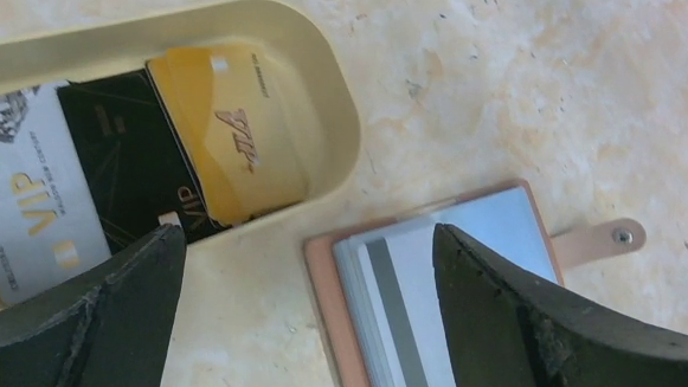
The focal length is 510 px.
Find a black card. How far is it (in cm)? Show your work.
Location: (136, 168)
Edge pixels: (87, 179), (179, 145)
Size in pixels = sqrt((179 - 87)^2 + (179 - 145)^2) = 98 px
Actual size ≈ 4.2 cm
Distance from the camera = focal length * actual size / size in pixels = 510 * 4.2 / 98 = 21.9 cm
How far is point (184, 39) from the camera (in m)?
0.246
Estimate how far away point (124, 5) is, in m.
0.257
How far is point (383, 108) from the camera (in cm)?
30.1
